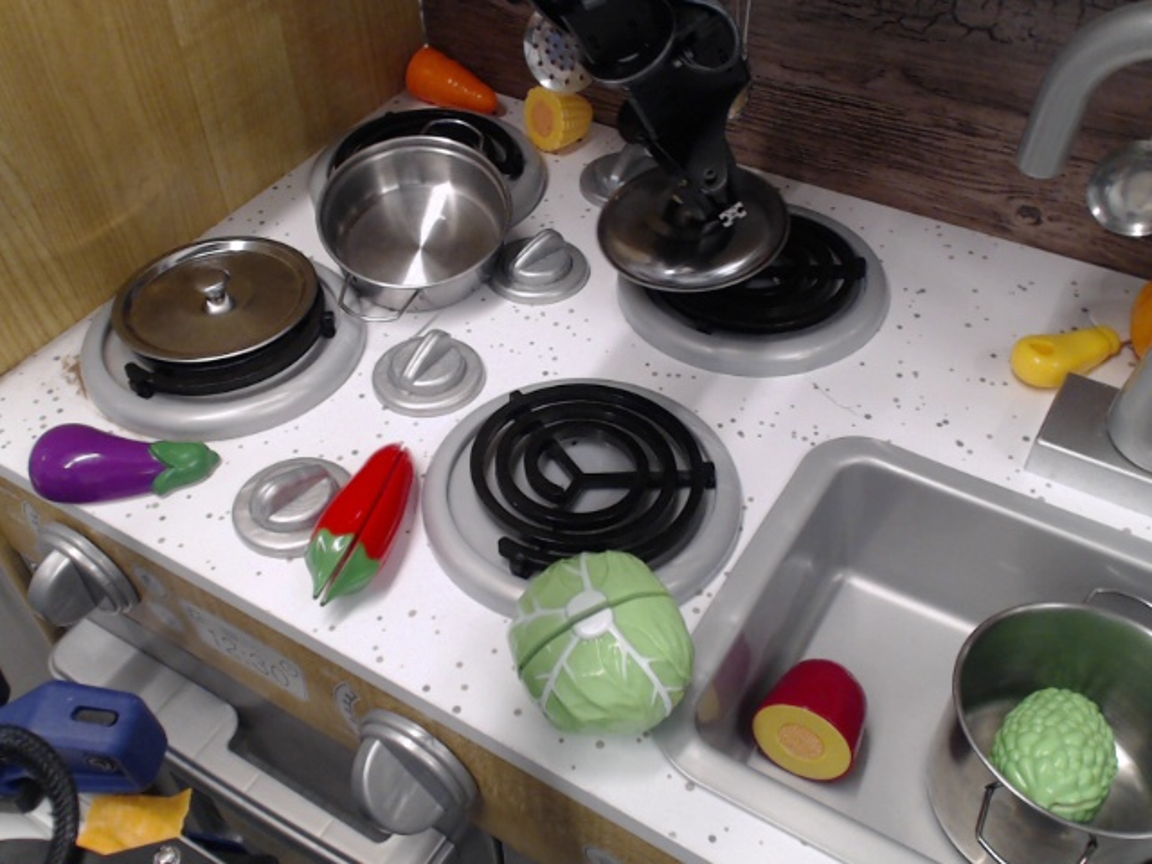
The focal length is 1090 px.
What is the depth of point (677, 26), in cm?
42.2
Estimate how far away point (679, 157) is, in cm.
45.3
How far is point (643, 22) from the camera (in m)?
0.406
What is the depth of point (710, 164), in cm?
44.6
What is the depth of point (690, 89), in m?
0.444
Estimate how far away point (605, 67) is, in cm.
42.6
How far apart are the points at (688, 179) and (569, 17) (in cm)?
9.4
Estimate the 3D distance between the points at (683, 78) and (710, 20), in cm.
2.6
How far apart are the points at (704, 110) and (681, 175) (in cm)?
2.8
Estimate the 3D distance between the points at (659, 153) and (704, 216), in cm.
3.9
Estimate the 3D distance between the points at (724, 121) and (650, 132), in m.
0.031
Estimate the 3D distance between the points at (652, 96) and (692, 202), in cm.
5.7
